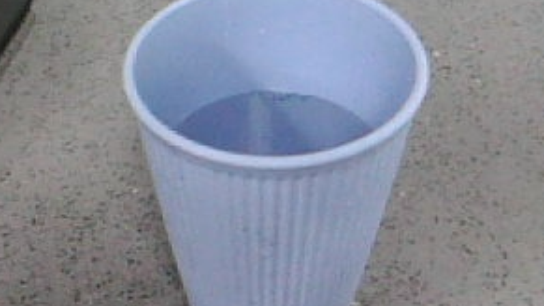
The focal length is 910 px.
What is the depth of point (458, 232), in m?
0.346
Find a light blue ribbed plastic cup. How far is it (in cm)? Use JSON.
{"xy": [277, 90], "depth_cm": 28.5}
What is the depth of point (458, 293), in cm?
32.6
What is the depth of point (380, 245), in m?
0.343
